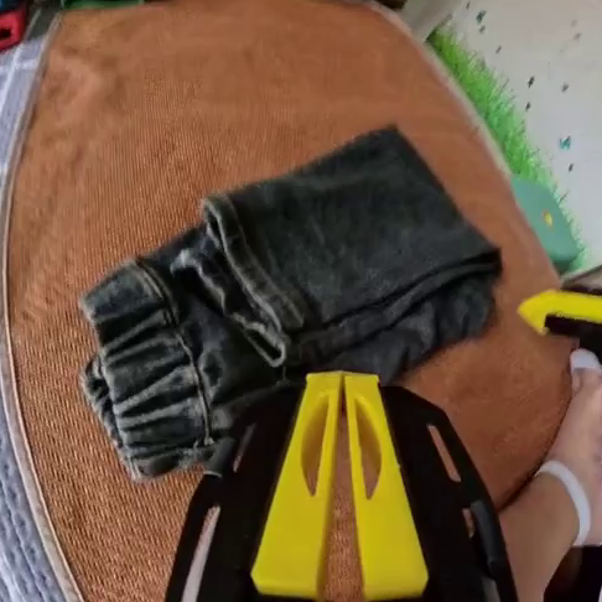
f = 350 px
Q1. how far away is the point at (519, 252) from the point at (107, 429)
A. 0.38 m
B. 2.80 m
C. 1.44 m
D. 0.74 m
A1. D. 0.74 m

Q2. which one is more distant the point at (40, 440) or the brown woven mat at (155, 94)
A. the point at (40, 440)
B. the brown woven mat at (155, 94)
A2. B. the brown woven mat at (155, 94)

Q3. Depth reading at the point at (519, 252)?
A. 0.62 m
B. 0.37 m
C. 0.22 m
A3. A. 0.62 m

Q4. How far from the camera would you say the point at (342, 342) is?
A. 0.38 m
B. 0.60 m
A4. A. 0.38 m

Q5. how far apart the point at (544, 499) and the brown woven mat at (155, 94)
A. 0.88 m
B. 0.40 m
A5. A. 0.88 m

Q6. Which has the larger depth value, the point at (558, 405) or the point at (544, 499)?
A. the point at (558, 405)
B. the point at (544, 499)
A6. A. the point at (558, 405)

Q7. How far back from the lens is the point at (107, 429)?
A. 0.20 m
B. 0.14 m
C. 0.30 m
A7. C. 0.30 m

